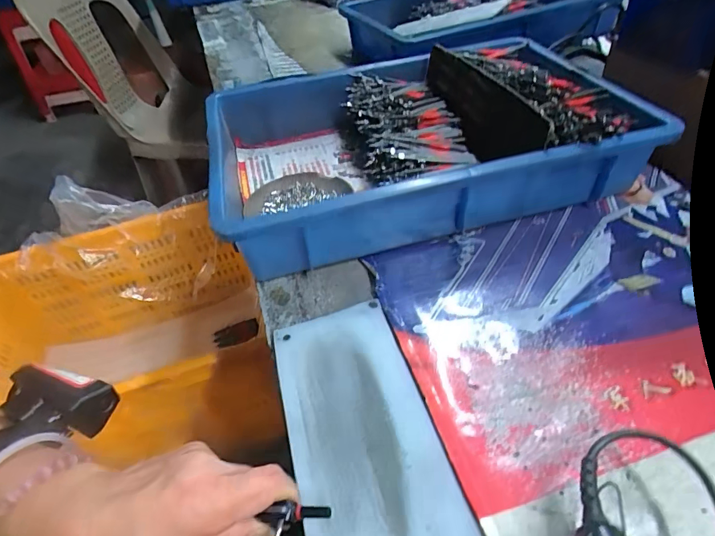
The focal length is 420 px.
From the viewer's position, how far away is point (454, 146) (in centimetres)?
47.8

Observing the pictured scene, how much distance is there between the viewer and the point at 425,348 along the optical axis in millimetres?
328

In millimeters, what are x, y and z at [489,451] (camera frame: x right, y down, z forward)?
(85, 119, 271)

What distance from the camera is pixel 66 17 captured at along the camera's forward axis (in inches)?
43.79

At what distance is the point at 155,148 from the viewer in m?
1.13

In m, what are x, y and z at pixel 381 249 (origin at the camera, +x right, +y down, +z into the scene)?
(0.023, -0.018, 0.400)

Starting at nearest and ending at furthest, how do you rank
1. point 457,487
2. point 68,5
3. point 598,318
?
point 457,487
point 598,318
point 68,5

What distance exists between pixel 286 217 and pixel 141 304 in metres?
0.62

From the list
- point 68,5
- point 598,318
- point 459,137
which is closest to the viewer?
point 598,318

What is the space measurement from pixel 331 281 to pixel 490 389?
6.54 inches

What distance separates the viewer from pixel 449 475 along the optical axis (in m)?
0.26

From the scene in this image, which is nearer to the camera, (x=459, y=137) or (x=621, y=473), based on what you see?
(x=621, y=473)

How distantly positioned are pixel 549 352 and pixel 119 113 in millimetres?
1362

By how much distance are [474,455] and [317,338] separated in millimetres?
141

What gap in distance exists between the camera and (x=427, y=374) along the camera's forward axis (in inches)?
12.27

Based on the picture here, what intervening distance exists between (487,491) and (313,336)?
163 mm

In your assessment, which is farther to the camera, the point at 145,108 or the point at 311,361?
the point at 145,108

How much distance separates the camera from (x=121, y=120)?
1239mm

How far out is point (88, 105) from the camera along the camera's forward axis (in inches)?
91.63

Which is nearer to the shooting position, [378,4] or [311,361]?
[311,361]

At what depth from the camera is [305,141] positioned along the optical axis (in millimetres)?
565

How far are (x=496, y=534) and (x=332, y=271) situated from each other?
241 mm

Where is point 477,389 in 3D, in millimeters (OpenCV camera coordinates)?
(86, 87, 301)
